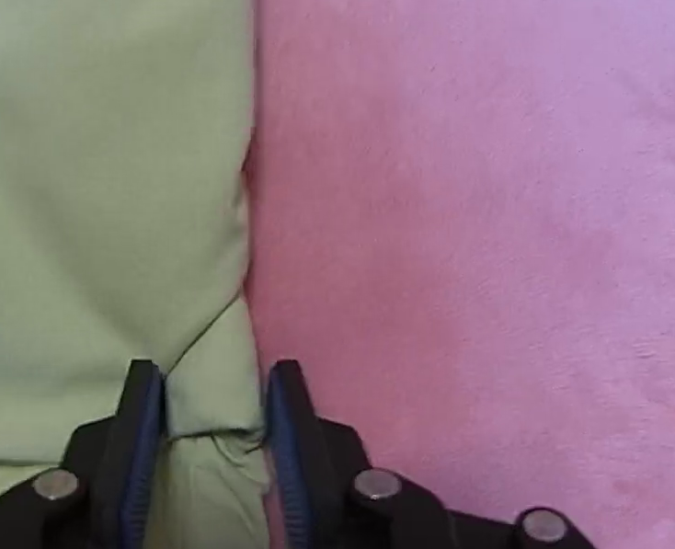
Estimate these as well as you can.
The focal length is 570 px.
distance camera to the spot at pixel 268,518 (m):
0.107
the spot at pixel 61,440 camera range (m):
0.103
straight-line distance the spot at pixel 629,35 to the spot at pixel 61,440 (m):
0.206
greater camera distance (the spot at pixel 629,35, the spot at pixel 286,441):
spot at pixel 629,35
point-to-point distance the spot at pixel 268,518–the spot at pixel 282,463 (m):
0.022
